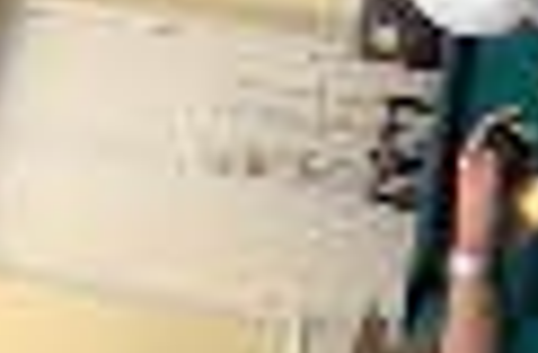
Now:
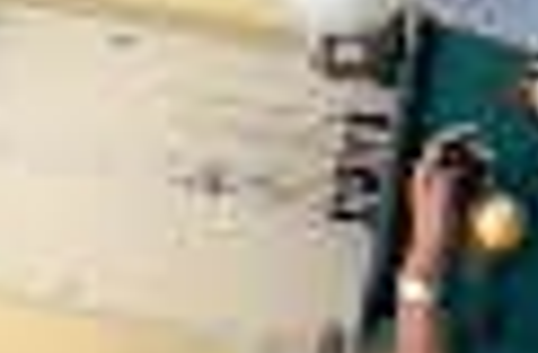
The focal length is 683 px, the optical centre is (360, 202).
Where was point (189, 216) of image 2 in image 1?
[232, 200]
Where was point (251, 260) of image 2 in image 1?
[294, 242]
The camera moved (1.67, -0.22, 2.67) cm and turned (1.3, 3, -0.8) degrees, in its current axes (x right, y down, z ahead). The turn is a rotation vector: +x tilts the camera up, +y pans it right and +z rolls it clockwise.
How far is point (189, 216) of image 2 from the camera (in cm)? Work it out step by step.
Same point in image 1: (232, 200)
Lens distortion: small
Without the rotation = (232, 200) rotated by (-1.3, -3, 0.8) degrees = (194, 214)
Disparity in x = 194 - 189 = 5 px, too small to triangulate
Estimated depth ~ 320.8 cm
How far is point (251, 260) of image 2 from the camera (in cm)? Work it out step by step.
Same point in image 1: (294, 242)
Lens distortion: small
Without the rotation = (294, 242) rotated by (-1.3, -3, 0.8) degrees = (257, 257)
Disparity in x = 257 - 251 = 6 px, too small to triangulate
Estimated depth ~ 321.5 cm
